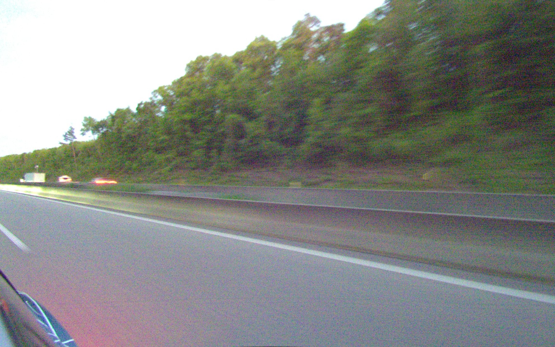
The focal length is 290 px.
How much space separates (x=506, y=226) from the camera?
4.33m

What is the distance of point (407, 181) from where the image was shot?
2758 centimetres

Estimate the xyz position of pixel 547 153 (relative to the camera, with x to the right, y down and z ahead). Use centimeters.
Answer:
(2255, -155, 2369)

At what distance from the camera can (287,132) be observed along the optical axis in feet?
143

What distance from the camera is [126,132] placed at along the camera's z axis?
79.4m

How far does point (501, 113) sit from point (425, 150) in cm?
800

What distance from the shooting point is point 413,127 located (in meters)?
33.5

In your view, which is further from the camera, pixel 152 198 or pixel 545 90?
pixel 545 90

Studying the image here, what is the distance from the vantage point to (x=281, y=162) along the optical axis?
41.8 m

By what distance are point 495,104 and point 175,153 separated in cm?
5958

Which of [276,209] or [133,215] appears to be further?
[133,215]

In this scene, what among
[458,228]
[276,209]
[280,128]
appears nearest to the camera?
[458,228]

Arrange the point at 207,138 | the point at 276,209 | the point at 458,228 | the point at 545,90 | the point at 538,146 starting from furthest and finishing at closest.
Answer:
the point at 207,138 > the point at 545,90 > the point at 538,146 > the point at 276,209 > the point at 458,228

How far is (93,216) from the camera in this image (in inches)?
447

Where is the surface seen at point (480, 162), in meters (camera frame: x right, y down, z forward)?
(18.46, -0.89, 25.63)

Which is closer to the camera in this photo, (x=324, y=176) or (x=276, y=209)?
(x=276, y=209)

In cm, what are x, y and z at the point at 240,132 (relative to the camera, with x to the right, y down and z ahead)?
(-583, -701, 5183)

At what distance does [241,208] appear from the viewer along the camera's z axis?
8183 millimetres

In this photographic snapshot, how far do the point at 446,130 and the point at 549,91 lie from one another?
29.7 ft

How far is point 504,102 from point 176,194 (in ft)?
108

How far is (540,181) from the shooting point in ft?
72.6

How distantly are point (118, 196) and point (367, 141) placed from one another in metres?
30.6

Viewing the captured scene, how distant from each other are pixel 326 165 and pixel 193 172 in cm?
2892
